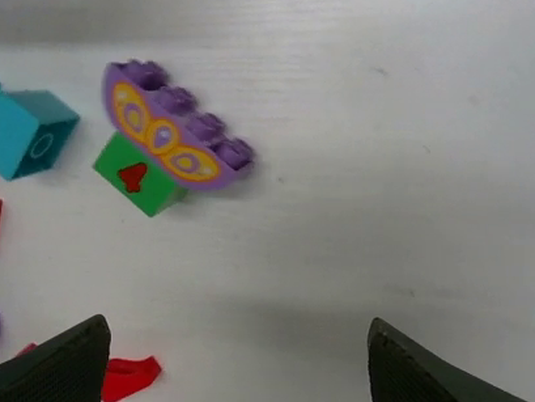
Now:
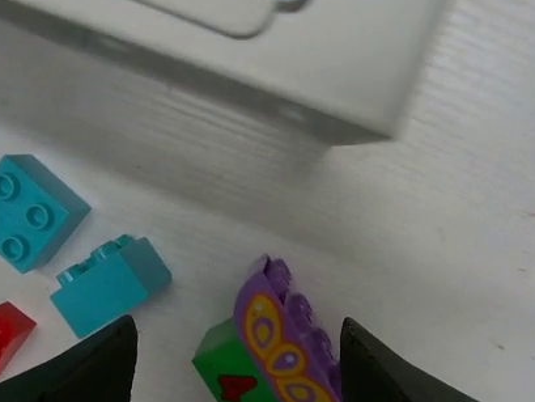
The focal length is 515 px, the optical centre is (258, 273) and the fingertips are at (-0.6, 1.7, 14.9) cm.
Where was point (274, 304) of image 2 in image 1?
[135, 90]
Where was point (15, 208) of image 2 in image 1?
out of view
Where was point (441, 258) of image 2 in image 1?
[293, 4]
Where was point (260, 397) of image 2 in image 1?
[155, 178]
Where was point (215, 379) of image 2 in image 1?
[116, 176]
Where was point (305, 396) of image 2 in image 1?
[190, 164]
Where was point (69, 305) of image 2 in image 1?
out of view
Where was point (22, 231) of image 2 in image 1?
out of view
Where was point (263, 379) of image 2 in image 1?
[150, 160]
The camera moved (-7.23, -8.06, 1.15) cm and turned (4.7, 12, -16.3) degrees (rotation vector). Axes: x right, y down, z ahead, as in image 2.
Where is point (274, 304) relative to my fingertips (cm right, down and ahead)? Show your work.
Same point in image 1: (135, 90)
Lens distortion: small
Corrected for the turn = (135, 90) rotated by (-4.7, -12, 16.3) degrees = (75, 83)
Disparity in y = 83 - 304 = -221 px
Pixels from centre = 83 - 273 = -190 px
Depth = (focal length * move down - pixels from centre * move ahead) / disparity = (515 * (-8.06) - (-190) * 1.15) / (-221) = (-4150.9 - (-218.5)) / (-221) = -3932.4 / (-221) = 17.8 cm
Right of the camera = (x - centre x) * depth / focal length = (274 - 258) * 17.8 / 515 = 0.6 cm
Down from the camera = (y - centre y) * depth / focal length = (304 - 273) * 17.8 / 515 = 1.1 cm
From the fingertips = (right, down, depth) - fingertips = (0.6, 1.1, 17.8) - (-0.6, 1.7, 14.9) = (1.2, -0.6, 2.9) cm
Between the fingers? no
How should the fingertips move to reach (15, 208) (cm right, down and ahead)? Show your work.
Same point in image 1: out of view, so can't triangulate
Depth by eye ~ 18.6 cm
Right of the camera = (x - centre x) * depth / focal length = (15 - 258) * 18.6 / 515 = -8.8 cm
Down from the camera = (y - centre y) * depth / focal length = (208 - 273) * 18.6 / 515 = -2.3 cm
From the fingertips = (right, down, depth) - fingertips = (-8.8, -2.3, 18.6) - (-0.6, 1.7, 14.9) = (-8.2, -4.0, 3.7) cm
Between the fingers? no
